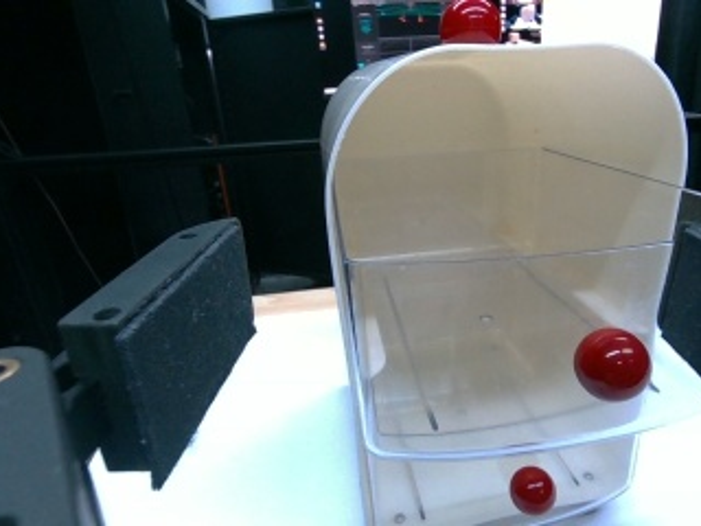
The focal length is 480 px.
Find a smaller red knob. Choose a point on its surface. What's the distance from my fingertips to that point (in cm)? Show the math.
Where the fingertips would meet: at (462, 271), depth ≈ 11.2 cm
Smaller red knob: at (531, 489), depth ≈ 17.8 cm
Ahead = object depth - fingertip depth = 17.8 - 11.2 = 6.6 cm
Right of the fingertips ≈ 3.2 cm
Down from the fingertips ≈ 8.3 cm
Straight-line distance = √(ahead² + right² + down²) = √(6.6² + 3.2² + 8.3²) = 11.1 cm
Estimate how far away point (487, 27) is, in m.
0.195
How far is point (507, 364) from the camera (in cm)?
11.7
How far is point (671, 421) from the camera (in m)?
0.136
